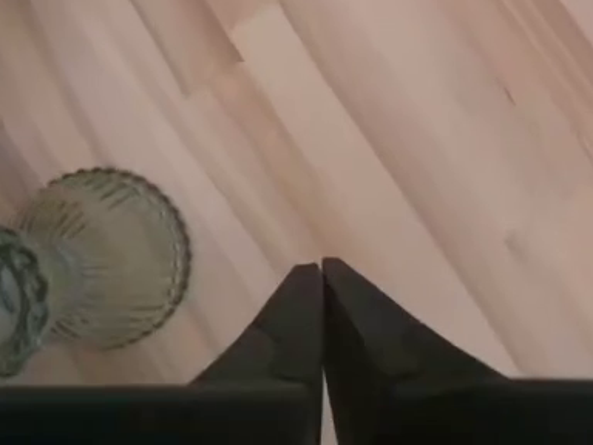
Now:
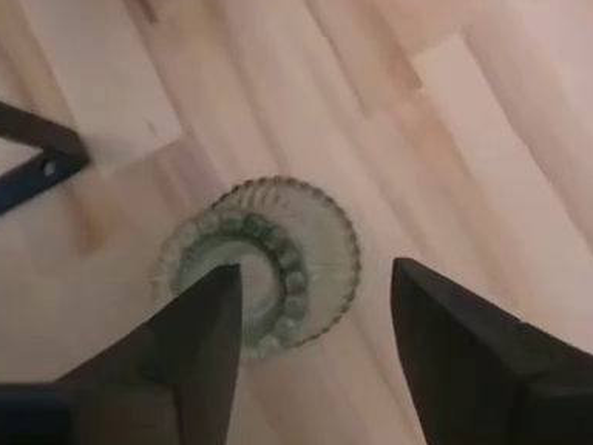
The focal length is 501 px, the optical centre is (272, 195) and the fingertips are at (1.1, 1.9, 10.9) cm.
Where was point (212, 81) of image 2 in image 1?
[17, 67]
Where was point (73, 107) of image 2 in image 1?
out of view
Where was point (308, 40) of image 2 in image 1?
[118, 16]
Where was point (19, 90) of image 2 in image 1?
out of view
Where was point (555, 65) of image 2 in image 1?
[373, 30]
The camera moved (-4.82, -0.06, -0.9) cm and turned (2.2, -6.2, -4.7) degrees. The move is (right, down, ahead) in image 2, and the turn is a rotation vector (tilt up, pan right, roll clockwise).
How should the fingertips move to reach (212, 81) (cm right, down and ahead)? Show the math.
In image 1: (17, 67)
Lens distortion: small
Corrected for the turn = (17, 67) rotated by (-2.2, 6.2, 4.7) degrees = (94, 75)
Shift in x = 94 - 212 = -118 px
Pixels from centre = 94 - 272 = -178 px
Depth = (focal length * move right - pixels from centre * move ahead) / shift = (501 * (-4.82) - (-178) * (-0.9)) / (-118) = (-2414.82 - 160.2) / (-118) = -2575.02 / (-118) = 21.8 cm
Right of the camera = (x - centre x) * depth / focal length = (212 - 272) * 21.8 / 501 = -2.6 cm
Down from the camera = (y - centre y) * depth / focal length = (81 - 195) * 21.8 / 501 = -5.0 cm
Offset = (right, down, depth) - fingertips = (-2.6, -5.0, 21.8) - (1.1, 1.9, 10.9) = (-3.7, -6.9, 10.9) cm
If I closed now, would that point be between the fingertips? no
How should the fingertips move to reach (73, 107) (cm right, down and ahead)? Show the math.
In image 1: out of view, so can't triangulate
Estimated depth ~ 22.3 cm
Right of the camera = (x - centre x) * depth / focal length = (73 - 272) * 22.3 / 501 = -8.9 cm
Down from the camera = (y - centre y) * depth / focal length = (107 - 195) * 22.3 / 501 = -3.9 cm
Offset = (right, down, depth) - fingertips = (-8.9, -3.9, 22.3) - (1.1, 1.9, 10.9) = (-10.0, -5.8, 11.4) cm
If I closed now, would that point be between the fingertips? no
